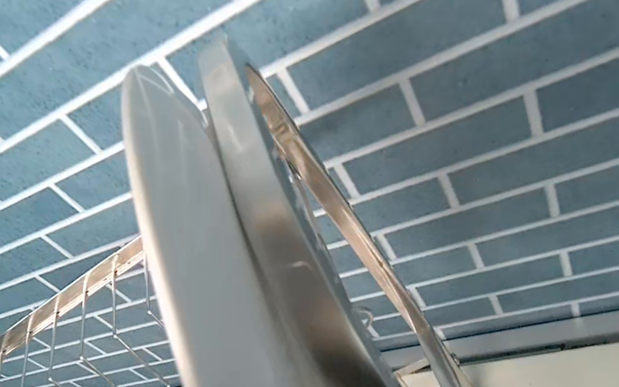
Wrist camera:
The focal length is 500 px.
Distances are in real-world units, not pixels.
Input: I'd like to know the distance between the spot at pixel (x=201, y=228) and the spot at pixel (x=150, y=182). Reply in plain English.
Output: ~1.3 centimetres
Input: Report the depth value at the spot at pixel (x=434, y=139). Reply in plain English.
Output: Somewhere near 35.4 centimetres.
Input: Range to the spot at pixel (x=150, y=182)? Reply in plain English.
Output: It's about 9.2 centimetres away.
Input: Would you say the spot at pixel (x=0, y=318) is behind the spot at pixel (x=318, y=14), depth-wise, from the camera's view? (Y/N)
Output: Y.
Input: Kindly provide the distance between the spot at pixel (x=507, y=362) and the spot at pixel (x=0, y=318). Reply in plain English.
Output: Looks like 55.9 centimetres.
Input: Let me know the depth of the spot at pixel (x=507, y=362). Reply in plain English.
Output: I'd say 48.2 centimetres.
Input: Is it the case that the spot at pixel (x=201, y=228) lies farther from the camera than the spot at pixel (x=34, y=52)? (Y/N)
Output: N.
